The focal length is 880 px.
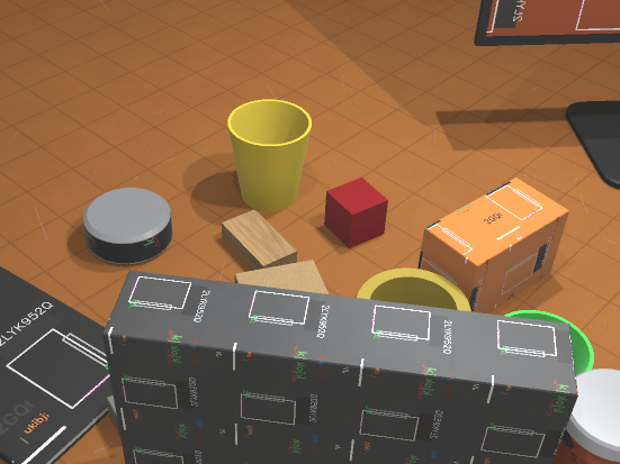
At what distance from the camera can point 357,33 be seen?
1.23m

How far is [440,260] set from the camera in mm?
795

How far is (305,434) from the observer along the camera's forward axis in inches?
22.27

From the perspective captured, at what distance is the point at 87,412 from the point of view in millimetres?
709

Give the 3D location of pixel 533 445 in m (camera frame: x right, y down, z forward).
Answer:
(0.138, 0.132, 0.542)

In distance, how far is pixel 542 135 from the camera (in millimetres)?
1057

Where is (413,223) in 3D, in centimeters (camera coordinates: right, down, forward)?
(10.8, -0.9, 92.3)

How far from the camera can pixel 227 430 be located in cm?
57.5

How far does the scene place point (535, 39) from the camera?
3.065 feet

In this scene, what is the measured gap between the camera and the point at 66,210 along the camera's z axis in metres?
0.92

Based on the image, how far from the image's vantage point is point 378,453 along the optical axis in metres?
0.57

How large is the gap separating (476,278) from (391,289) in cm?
7.7

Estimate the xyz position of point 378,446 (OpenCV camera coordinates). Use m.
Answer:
(0.044, 0.138, 0.564)
